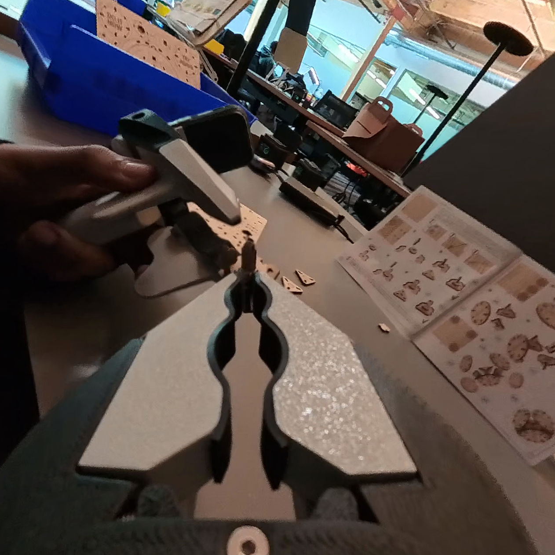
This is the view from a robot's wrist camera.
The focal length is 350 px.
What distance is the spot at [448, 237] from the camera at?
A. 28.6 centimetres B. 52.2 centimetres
B.
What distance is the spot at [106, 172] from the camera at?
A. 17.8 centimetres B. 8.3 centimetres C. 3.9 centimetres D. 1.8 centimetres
A.
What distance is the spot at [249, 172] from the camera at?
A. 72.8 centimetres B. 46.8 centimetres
A.
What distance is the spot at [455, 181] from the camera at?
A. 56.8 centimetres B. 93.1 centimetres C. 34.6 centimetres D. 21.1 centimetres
A.
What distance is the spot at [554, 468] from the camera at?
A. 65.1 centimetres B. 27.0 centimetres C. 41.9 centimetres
C.
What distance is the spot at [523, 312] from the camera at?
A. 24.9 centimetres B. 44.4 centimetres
B.
